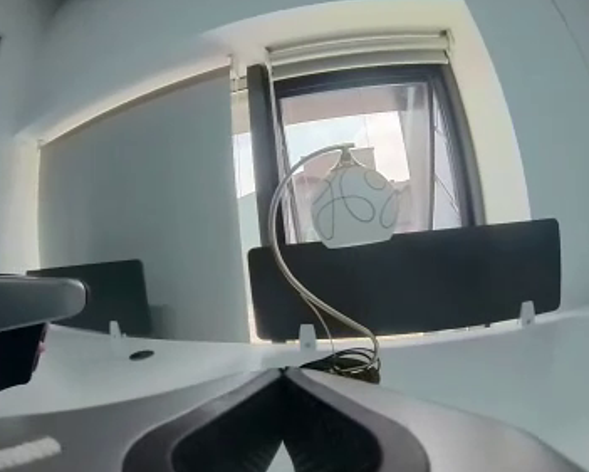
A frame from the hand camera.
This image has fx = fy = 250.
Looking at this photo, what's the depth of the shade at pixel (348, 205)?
321 millimeters
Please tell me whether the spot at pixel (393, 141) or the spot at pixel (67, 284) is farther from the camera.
The spot at pixel (393, 141)
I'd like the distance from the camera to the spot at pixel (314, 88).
943 millimeters
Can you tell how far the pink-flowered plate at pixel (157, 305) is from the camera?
No pink-flowered plate in this image
